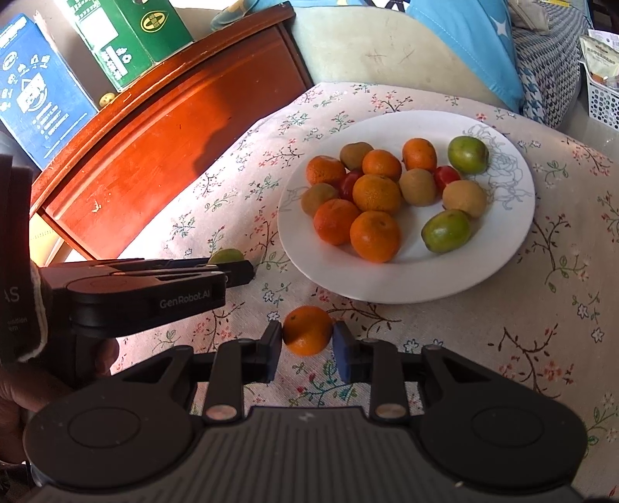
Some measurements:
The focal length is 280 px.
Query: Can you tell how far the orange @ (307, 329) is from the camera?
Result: about 5.2 inches
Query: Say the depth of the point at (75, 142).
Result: about 9.6 inches
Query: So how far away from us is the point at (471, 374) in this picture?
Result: about 2.7 inches
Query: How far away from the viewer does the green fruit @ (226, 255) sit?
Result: about 8.7 inches
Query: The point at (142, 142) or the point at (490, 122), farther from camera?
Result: the point at (142, 142)
